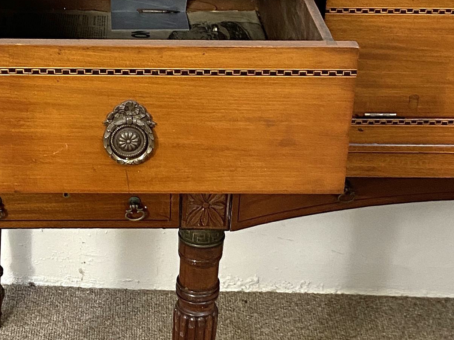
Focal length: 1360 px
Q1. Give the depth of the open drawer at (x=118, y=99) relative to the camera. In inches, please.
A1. 68.1 in

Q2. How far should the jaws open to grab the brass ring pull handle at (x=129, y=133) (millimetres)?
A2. 62 mm

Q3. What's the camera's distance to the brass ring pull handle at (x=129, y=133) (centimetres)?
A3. 173.9 cm

